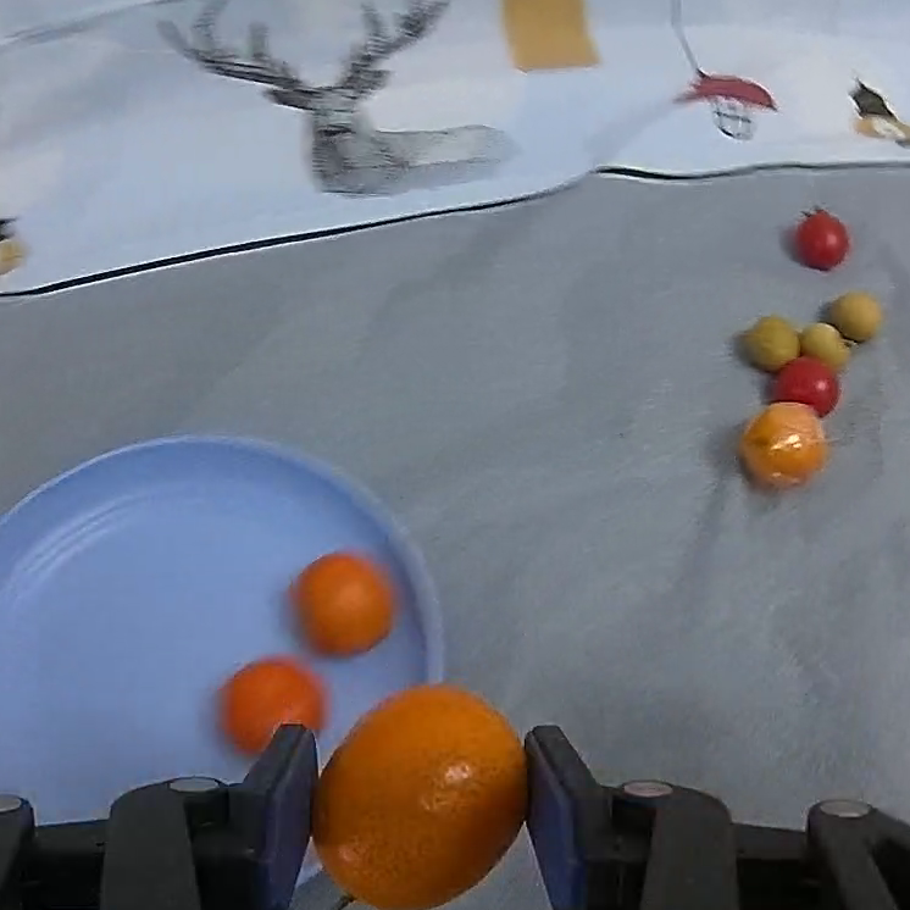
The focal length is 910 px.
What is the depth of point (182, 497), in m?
0.366
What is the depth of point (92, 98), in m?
0.516
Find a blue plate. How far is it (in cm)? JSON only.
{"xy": [93, 626], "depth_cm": 34.0}
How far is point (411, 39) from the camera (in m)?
0.539
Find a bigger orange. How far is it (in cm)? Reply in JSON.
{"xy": [419, 802], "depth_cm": 12.8}
